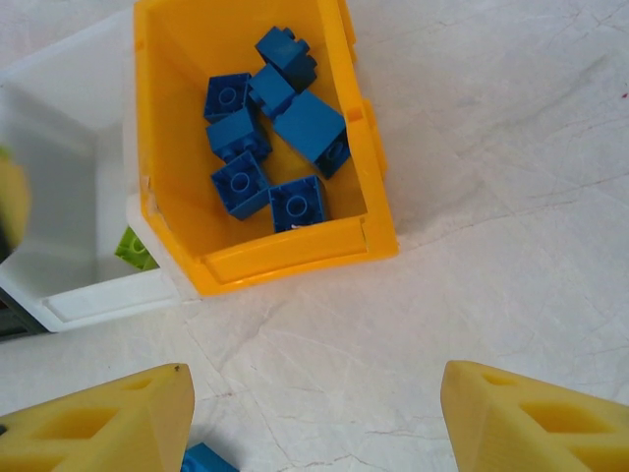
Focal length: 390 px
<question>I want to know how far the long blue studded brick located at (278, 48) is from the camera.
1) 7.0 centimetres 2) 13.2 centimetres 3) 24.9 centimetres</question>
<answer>3)</answer>
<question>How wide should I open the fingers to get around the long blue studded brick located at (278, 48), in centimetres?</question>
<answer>2.5 centimetres.</answer>
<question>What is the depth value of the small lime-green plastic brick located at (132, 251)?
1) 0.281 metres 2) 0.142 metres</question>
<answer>1)</answer>
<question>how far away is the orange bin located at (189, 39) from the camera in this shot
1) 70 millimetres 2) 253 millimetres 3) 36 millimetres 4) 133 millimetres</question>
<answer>2)</answer>
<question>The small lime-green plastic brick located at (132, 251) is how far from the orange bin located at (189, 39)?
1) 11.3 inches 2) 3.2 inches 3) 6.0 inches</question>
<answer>3)</answer>
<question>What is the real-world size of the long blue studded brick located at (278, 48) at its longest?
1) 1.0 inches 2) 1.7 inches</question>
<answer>2)</answer>
